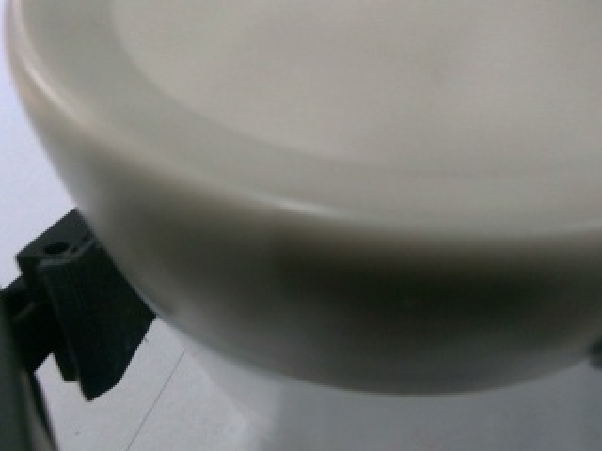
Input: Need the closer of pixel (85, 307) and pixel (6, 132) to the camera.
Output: pixel (85, 307)
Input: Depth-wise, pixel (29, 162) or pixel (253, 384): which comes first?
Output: pixel (253, 384)
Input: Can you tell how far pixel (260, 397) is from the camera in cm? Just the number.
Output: 16.8
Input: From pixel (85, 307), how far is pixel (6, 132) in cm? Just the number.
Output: 23.4
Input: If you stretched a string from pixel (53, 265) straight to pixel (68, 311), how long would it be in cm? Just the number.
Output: 0.9
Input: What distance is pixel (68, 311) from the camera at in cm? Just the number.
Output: 8.0
